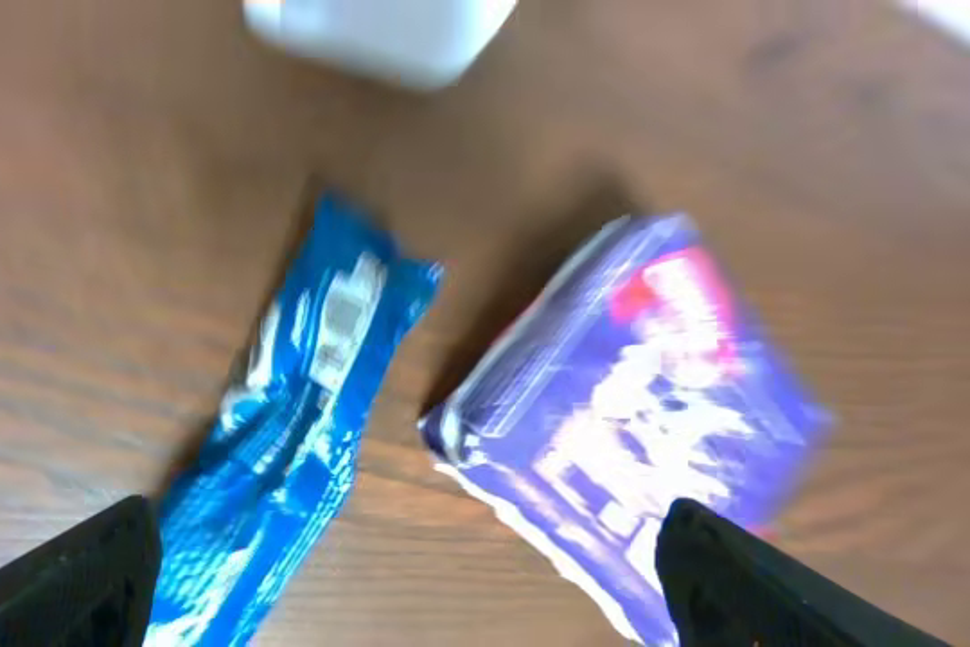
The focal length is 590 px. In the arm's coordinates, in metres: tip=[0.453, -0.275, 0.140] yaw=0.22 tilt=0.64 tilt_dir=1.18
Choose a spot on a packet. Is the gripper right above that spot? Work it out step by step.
Packet: pixel (304, 414)
Where the gripper would land: (273, 441)
Offset right in the picture ~ 0.009 m
Offset up in the picture ~ 0.010 m
Picture right, in the arm's axes = (cos(yaw), sin(yaw)) = (cos(0.22), sin(0.22)) = (0.976, 0.218)
Picture up, in the arm's axes = (-sin(yaw), cos(yaw)) = (-0.218, 0.976)
Move = offset right * picture right + offset up * picture up = 0.009 * (0.976, 0.218) + 0.010 * (-0.218, 0.976) = (0.007, 0.012) m
New position = tip + move = (0.453, -0.275) + (0.007, 0.012) = (0.460, -0.263) m
Length of the move = sqrt(0.007**2 + 0.012**2) = 0.014 m
Lined up (within 0.02 m)? 0.014 < 0.02, so yes
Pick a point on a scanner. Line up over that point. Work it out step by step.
Scanner: pixel (385, 27)
Where the gripper would land: (273, 441)
Offset right in the picture ~ 0.034 m
Offset up in the picture ~ 0.146 m
Picture right, in the arm's axes = (cos(yaw), sin(yaw)) = (cos(0.22), sin(0.22)) = (0.976, 0.218)
Picture up, in the arm's axes = (-sin(yaw), cos(yaw)) = (-0.218, 0.976)
Move = offset right * picture right + offset up * picture up = 0.034 * (0.976, 0.218) + 0.146 * (-0.218, 0.976) = (0.001, 0.150) m
New position = tip + move = (0.453, -0.275) + (0.001, 0.150) = (0.454, -0.125) m
Length of the move = sqrt(0.001**2 + 0.150**2) = 0.150 m
Lined up already (within 0.02 m)? 0.150 >= 0.02, so no
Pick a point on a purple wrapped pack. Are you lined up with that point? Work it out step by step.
Purple wrapped pack: pixel (636, 414)
Where the gripper would land: (273, 441)
Offset right in the picture ~ 0.127 m
Offset up in the picture ~ 0.009 m
Picture right, in the arm's axes = (cos(yaw), sin(yaw)) = (cos(0.22), sin(0.22)) = (0.976, 0.218)
Picture up, in the arm's axes = (-sin(yaw), cos(yaw)) = (-0.218, 0.976)
Move = offset right * picture right + offset up * picture up = 0.127 * (0.976, 0.218) + 0.009 * (-0.218, 0.976) = (0.122, 0.036) m
New position = tip + move = (0.453, -0.275) + (0.122, 0.036) = (0.575, -0.239) m
Length of the move = sqrt(0.122**2 + 0.036**2) = 0.127 m
Lined up (within 0.02 m)? 0.127 >= 0.02, so no
